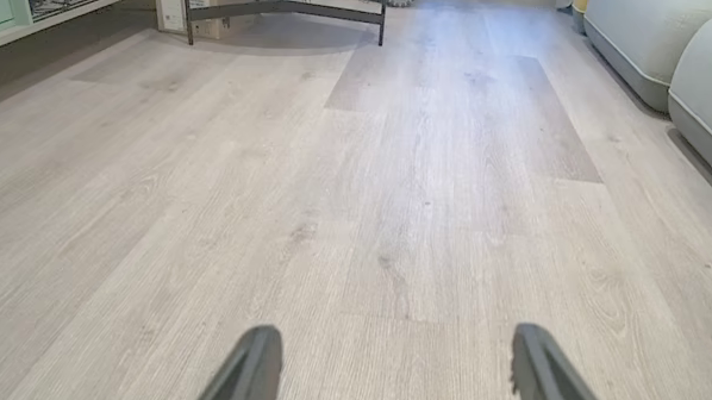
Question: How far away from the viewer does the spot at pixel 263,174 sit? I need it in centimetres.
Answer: ~132 centimetres

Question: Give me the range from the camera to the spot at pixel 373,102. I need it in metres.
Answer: ~1.80 metres

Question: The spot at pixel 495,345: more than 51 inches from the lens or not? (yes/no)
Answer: no

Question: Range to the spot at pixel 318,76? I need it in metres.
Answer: ~1.98 metres

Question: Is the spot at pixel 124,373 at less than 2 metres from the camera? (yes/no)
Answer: yes

